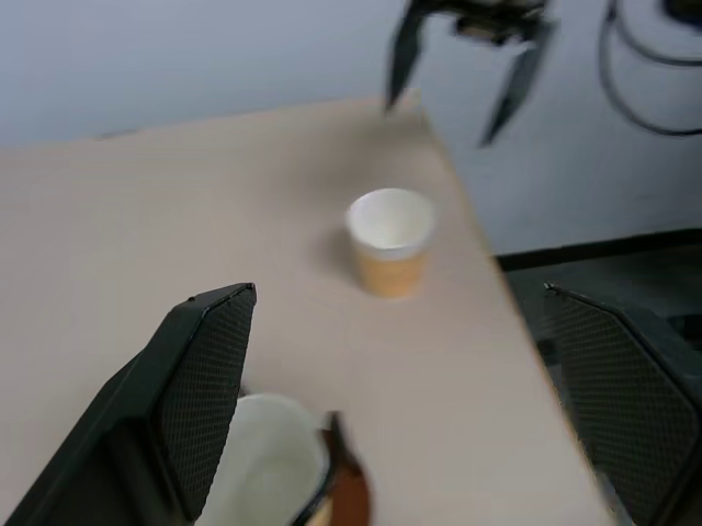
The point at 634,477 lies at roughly 0.070 meters from the camera.
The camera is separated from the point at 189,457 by 0.067 meters.
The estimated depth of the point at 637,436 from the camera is 0.069 meters.
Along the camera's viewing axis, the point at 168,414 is 0.062 meters out.
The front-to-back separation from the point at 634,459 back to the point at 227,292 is 0.024 meters.
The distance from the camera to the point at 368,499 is 0.285 meters.
